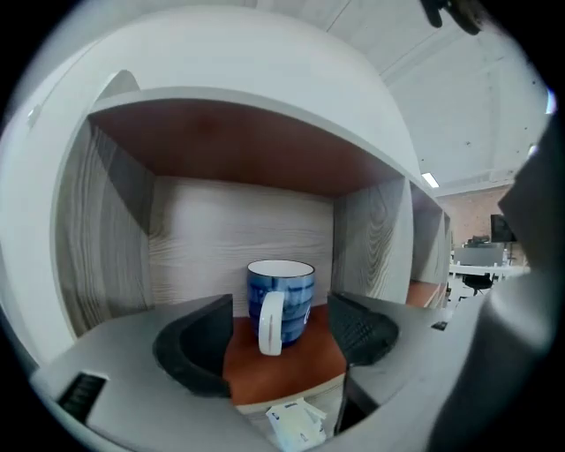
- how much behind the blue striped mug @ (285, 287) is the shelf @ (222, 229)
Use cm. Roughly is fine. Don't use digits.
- seven centimetres
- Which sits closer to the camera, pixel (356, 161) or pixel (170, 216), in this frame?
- pixel (356, 161)
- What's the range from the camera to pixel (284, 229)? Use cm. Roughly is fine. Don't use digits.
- twenty-one centimetres
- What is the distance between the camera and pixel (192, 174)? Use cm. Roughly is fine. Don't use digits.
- fifteen centimetres
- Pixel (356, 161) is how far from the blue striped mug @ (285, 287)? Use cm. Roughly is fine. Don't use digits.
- thirteen centimetres
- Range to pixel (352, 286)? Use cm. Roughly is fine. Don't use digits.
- eighteen centimetres
